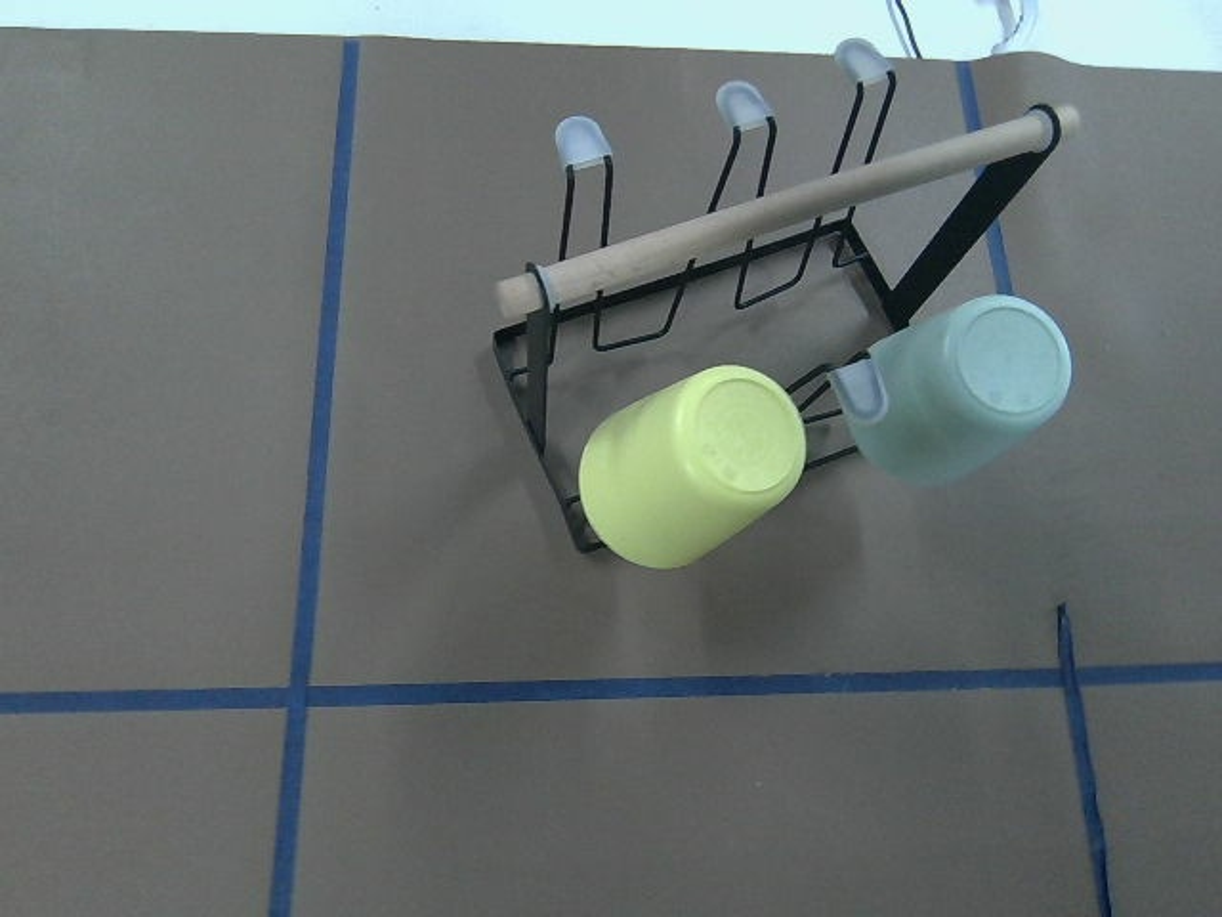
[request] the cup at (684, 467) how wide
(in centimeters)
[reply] 6.3
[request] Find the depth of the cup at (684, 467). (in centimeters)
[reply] 32.0
